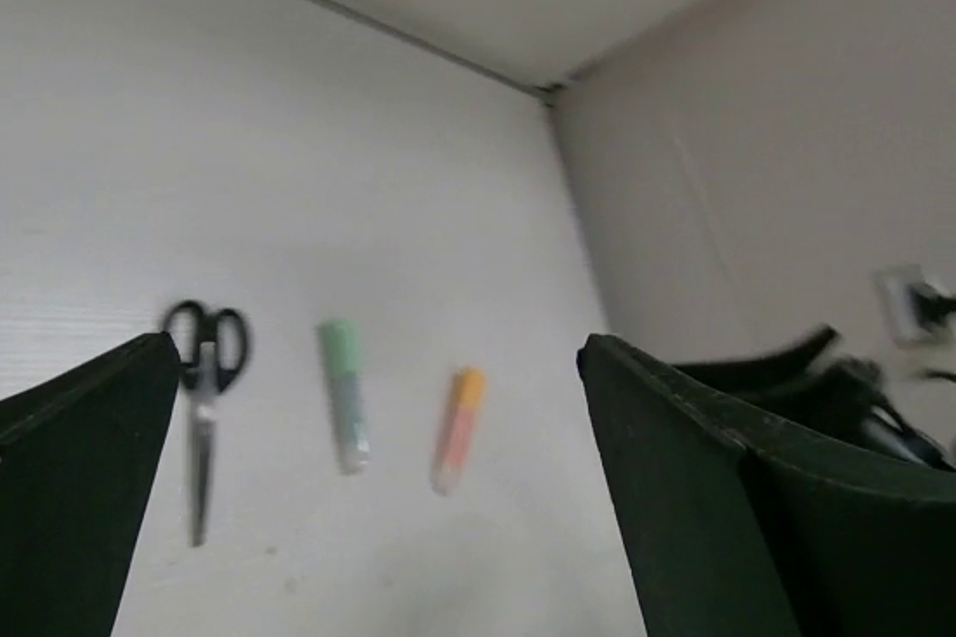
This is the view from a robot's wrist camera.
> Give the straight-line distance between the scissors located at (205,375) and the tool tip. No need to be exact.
approx. 0.33 meters
